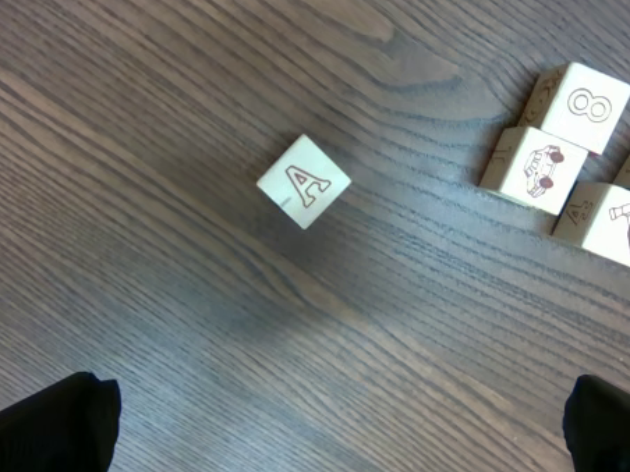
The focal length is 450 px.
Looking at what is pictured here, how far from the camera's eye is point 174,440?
250 millimetres

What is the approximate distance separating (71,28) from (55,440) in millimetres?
201

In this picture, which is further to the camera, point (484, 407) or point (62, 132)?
point (484, 407)

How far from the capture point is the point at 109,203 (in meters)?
0.227

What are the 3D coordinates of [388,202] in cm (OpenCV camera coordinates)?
(3.6, -1.7, 22.5)

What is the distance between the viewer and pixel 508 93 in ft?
0.706

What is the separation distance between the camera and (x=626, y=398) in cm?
7.8

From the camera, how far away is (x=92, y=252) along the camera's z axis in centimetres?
23.2

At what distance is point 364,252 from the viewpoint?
9.04 inches

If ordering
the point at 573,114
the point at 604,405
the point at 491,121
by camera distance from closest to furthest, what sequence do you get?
1. the point at 604,405
2. the point at 573,114
3. the point at 491,121

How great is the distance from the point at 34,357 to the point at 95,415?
0.188m

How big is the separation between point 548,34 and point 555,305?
13.4 centimetres

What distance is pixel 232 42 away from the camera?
214mm

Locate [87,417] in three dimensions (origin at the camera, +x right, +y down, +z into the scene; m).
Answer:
(-0.044, 0.035, 0.088)

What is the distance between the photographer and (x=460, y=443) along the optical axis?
0.810 feet

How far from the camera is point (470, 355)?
0.781ft

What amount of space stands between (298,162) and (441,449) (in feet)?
0.582

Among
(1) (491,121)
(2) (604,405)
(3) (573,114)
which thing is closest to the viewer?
(2) (604,405)

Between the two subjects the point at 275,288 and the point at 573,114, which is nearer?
the point at 573,114

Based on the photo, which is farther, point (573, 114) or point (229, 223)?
point (229, 223)

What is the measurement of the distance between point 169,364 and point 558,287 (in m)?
0.209

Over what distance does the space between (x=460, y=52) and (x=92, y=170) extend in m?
0.187

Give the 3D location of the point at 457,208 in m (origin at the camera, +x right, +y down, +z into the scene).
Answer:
(0.071, -0.014, 0.225)
